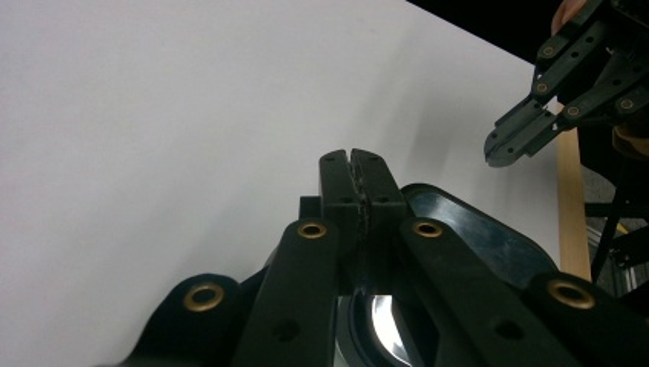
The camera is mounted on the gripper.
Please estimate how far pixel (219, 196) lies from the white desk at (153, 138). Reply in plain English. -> Pixel (219, 196) and the white desk at (153, 138) sit about 5.9 centimeters from each other.
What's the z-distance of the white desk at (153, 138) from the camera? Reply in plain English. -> The estimated depth of the white desk at (153, 138) from the camera is 21.0 centimeters.
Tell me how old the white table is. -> Can't tell from the photo.
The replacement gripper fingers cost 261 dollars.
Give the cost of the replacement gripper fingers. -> 261 dollars
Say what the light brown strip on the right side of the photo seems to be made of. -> The strip seems to be made of wood.
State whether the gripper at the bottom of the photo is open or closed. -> It looks closed.
